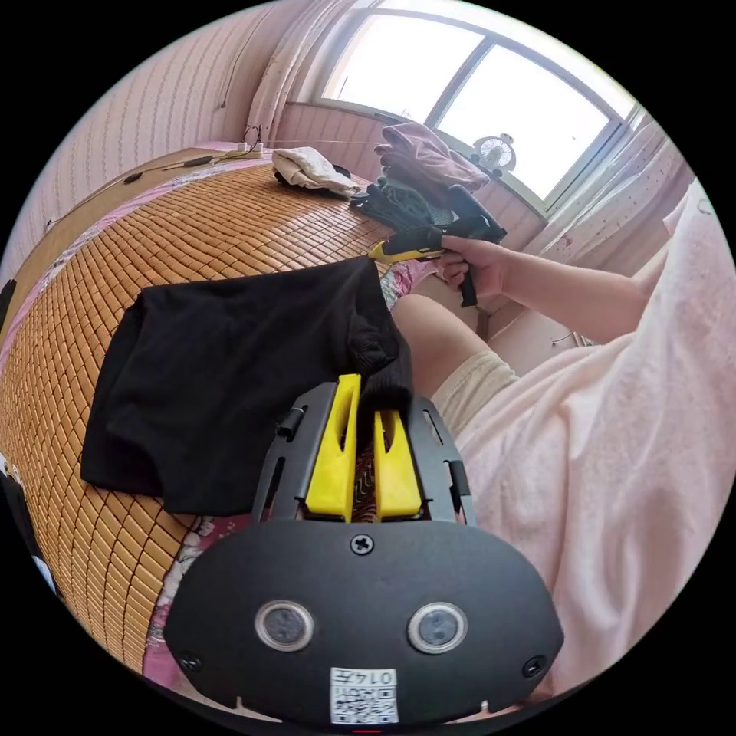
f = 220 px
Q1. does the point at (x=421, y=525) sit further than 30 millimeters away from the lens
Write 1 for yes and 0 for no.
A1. 1

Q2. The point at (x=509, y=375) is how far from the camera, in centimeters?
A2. Around 25.6 centimeters

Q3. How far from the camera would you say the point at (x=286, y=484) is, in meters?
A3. Around 0.064 meters

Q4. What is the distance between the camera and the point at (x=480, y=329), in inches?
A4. Around 58.9 inches

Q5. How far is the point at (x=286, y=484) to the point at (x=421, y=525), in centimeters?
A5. Around 4.5 centimeters

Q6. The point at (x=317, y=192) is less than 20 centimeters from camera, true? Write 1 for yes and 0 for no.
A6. 0

